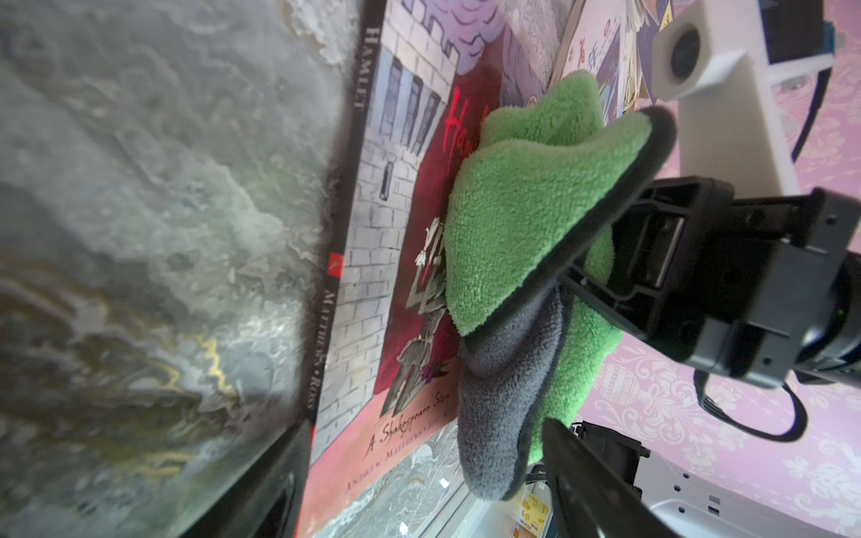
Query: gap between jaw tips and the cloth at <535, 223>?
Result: roughly 7.4 cm
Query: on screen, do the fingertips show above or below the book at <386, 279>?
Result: below
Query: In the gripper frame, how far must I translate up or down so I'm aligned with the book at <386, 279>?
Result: up: 2.9 cm
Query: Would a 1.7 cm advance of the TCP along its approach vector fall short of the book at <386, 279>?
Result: yes
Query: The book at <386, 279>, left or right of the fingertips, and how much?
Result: left: 1.6 cm
